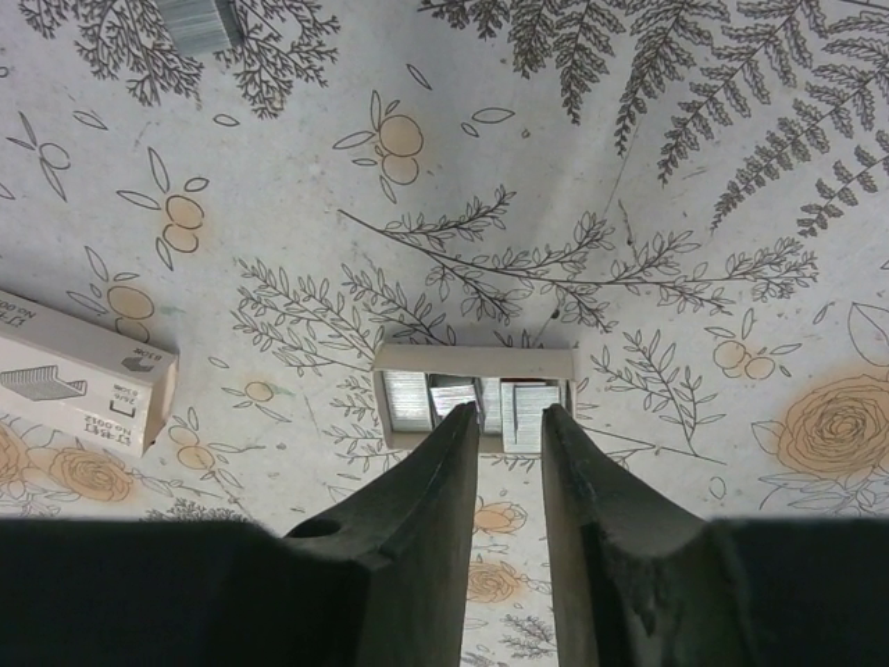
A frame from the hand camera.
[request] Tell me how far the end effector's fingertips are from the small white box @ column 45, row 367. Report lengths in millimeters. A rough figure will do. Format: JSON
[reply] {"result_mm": 128}
